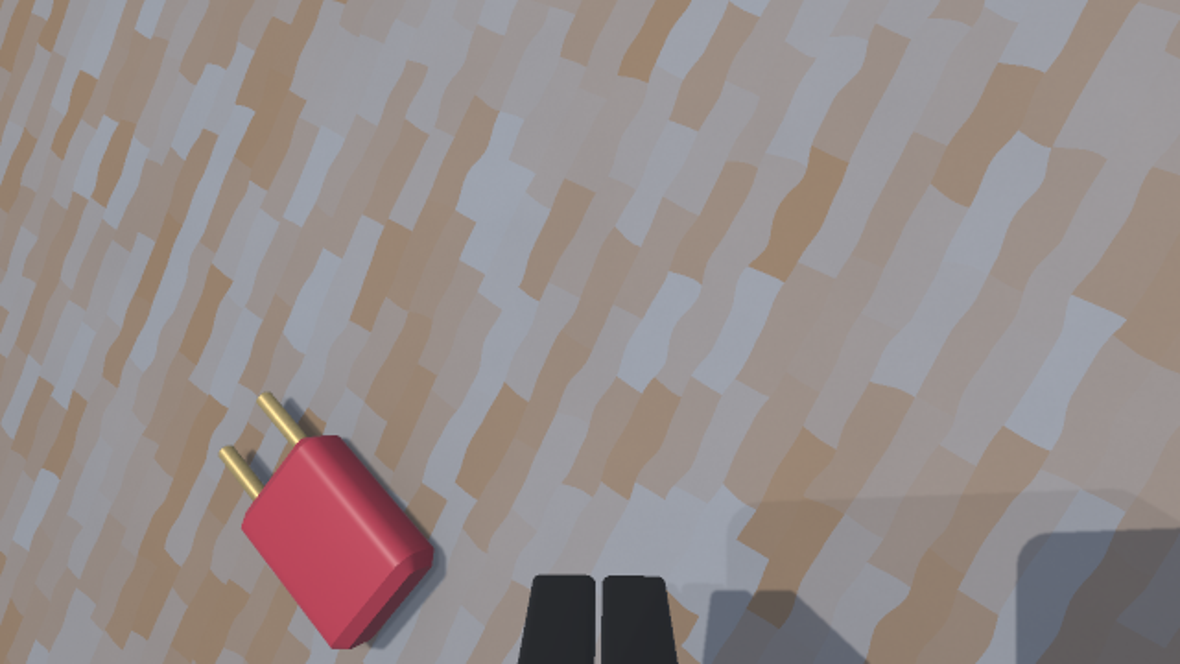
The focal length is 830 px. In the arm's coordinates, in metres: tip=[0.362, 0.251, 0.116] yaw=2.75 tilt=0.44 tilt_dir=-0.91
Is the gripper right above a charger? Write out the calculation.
Charger: at (330, 533)
Going straight down, the gripper lands at: (698, 561)
Gap right in the picture ~ -0.085 m
Gap up in the picture ~ 0.002 m
Picture right, in the arm's axes = (cos(yaw), sin(yaw)) = (cos(2.75), sin(2.75)) = (-0.924, 0.382)
Picture up, in the arm's axes = (-sin(yaw), cos(yaw)) = (-0.382, -0.924)
Move = gap right * picture right + gap up * picture up = -0.085 * (-0.924, 0.382) + 0.002 * (-0.382, -0.924) = (0.078, -0.034) m
Target = tip + move = (0.362, 0.251) + (0.078, -0.034) = (0.440, 0.217) m
Length of the move = sqrt(0.078**2 + (-0.034)**2) = 0.085 m
Lined up (within 0.02 m)? 0.085 >= 0.02, so no
